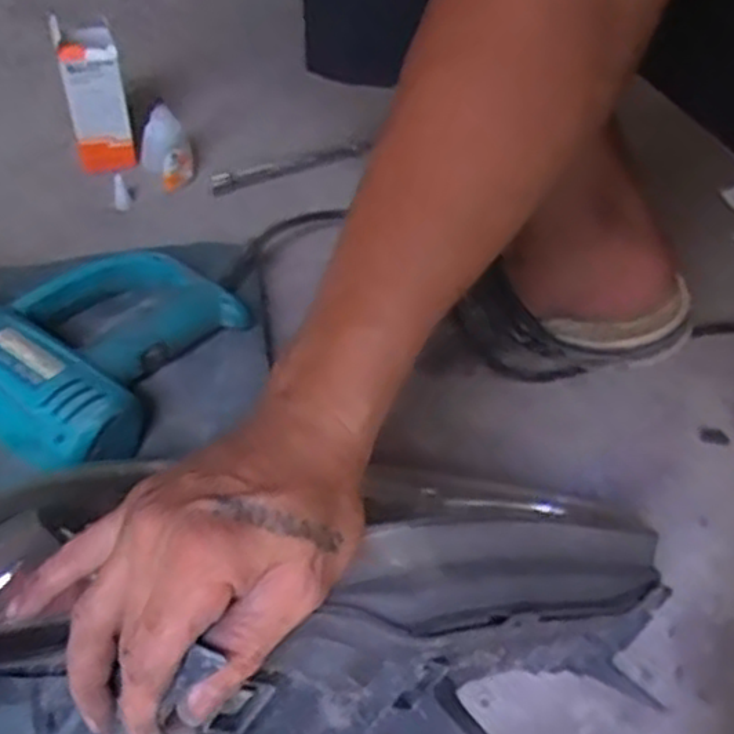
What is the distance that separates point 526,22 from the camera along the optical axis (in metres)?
0.367

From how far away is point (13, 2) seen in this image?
902 millimetres

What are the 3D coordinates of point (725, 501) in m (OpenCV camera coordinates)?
(0.264, 0.100, 0.696)

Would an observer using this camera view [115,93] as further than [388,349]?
Yes

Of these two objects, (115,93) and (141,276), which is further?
(115,93)

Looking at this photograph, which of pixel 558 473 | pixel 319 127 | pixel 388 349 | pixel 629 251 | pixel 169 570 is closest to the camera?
pixel 169 570

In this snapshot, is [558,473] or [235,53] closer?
[558,473]

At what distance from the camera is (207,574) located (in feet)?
1.020

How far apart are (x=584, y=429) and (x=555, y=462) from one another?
0.037 m

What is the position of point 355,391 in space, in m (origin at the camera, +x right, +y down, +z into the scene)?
(-0.005, 0.010, 0.365)

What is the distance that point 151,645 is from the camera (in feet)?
1.017

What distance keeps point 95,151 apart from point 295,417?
52.0 centimetres

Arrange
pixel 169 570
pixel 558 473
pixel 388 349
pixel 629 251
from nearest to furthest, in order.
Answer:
pixel 169 570, pixel 388 349, pixel 629 251, pixel 558 473

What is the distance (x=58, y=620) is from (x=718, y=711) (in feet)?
1.453

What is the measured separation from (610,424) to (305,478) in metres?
0.441

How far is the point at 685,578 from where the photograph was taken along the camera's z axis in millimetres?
656

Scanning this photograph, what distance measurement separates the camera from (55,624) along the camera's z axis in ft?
1.210

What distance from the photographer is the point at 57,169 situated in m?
0.819

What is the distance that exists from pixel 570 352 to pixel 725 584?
7.65 inches

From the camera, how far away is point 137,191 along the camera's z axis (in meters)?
0.794

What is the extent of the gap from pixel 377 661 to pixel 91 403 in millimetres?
270

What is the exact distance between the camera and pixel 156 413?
62.9 cm

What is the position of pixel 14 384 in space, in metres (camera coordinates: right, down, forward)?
(-0.222, 0.011, 0.563)
